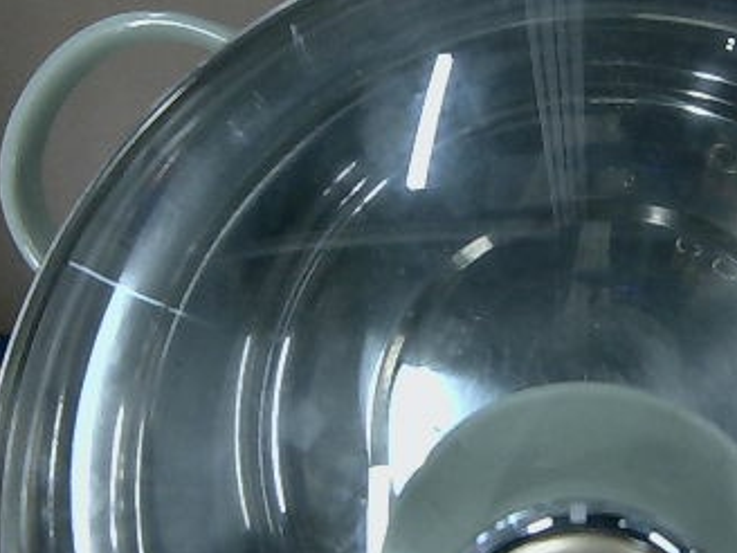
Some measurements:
Please compare the point at <697, 475> and the point at <144, 479> and say which is nearer to the camera.
Answer:
point at <697, 475>
The point at <16, 401> — depth? Give it in millimeters. Leave out the unit.
Answer:
223
From the camera's point of view, how much farther is the point at <21, 396> than the point at <526, 522>? Give it in millimeters. Leave out the unit.
Answer:
76
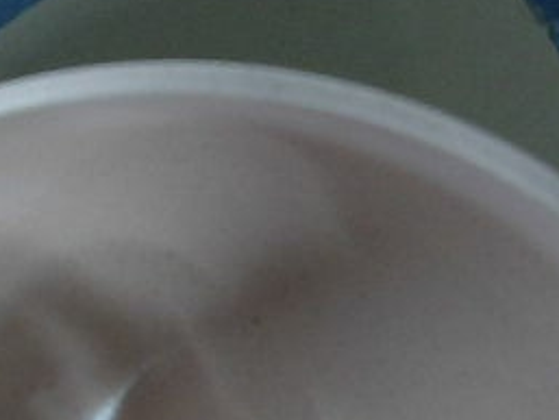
The point at <259, 122> — depth? Give it in millimeters. Leave out the unit.
Answer:
141
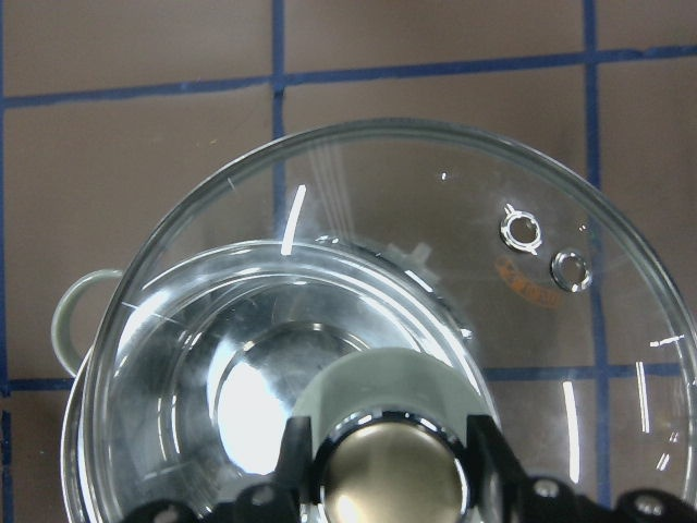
The point at <665, 77> — depth? Give it in millimeters. Leave out the unit.
Answer:
378
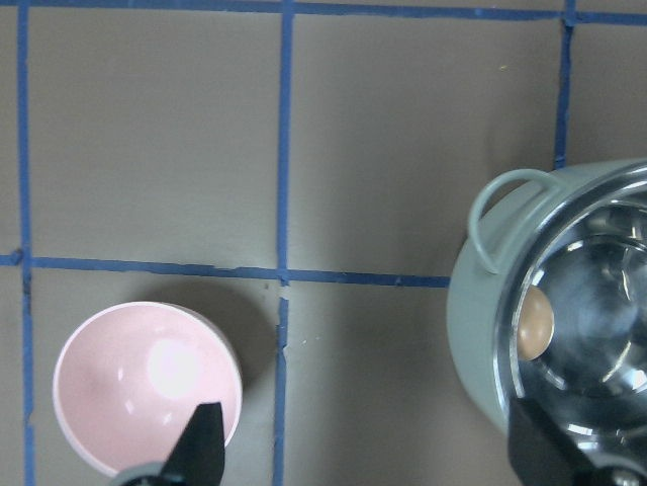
The point at <525, 361> — depth? Give it in millimeters. Leave out the unit.
Answer:
411
